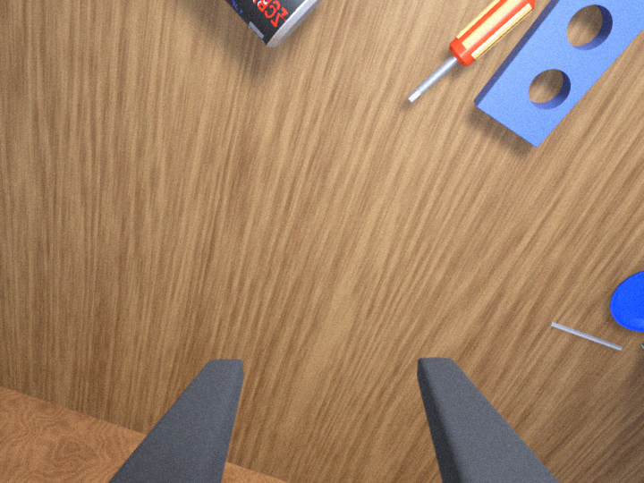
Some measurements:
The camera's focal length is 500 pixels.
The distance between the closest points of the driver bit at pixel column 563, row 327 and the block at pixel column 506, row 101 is 7.8 inches.
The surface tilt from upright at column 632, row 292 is 90 degrees.
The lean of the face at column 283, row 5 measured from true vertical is 84 degrees.
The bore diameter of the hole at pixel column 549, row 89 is 1.2 inches.
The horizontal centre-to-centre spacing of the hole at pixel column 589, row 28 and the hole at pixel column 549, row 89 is 1.9 inches.
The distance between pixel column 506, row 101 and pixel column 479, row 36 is 2.2 inches.
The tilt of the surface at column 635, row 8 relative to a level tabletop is 0 degrees.
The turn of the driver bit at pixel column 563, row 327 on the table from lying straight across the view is 18 degrees.
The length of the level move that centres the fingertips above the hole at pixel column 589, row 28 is 5.8 inches.
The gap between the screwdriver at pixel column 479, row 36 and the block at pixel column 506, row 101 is 0.4 inches.
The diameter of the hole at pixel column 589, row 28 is 1.2 inches.
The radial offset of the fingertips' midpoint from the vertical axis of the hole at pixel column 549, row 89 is 5.0 inches.
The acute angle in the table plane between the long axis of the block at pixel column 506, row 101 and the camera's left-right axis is 59 degrees.
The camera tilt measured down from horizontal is 60 degrees.
